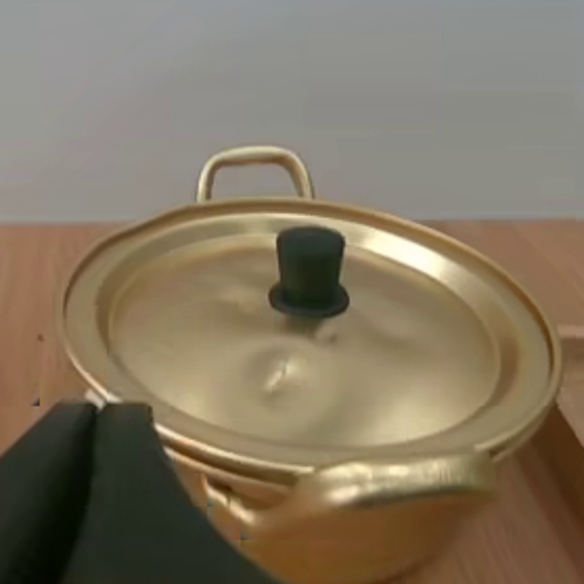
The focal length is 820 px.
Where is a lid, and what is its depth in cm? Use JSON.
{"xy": [296, 333], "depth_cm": 26.8}
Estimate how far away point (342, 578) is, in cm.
25.8
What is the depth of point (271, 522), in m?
0.22
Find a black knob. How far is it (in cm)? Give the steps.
Pixel: (310, 250)
Endpoints: (308, 227), (308, 317)
Size in the image = 317 - 227 = 90 px
Real size ≈ 3.0 cm
Distance = focal length · real size / size in the image = 820 · 3.0 / 90 = 27.3 cm
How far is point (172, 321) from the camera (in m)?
0.28
